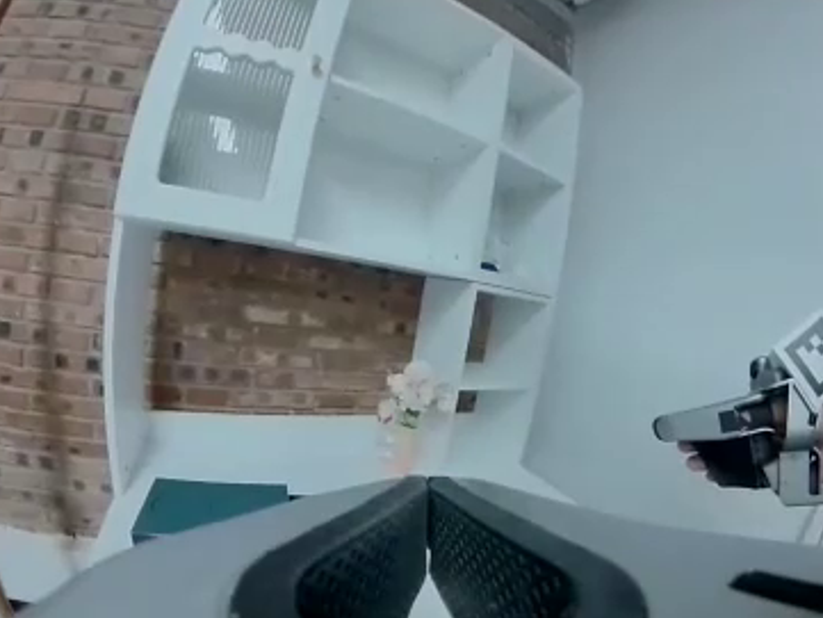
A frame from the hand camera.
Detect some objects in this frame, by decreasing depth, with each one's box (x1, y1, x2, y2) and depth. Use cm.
- pink flower vase: [385, 422, 419, 479], 81.0 cm
- potted plant: [378, 360, 447, 477], 72.5 cm
- dark green box: [132, 479, 290, 545], 42.9 cm

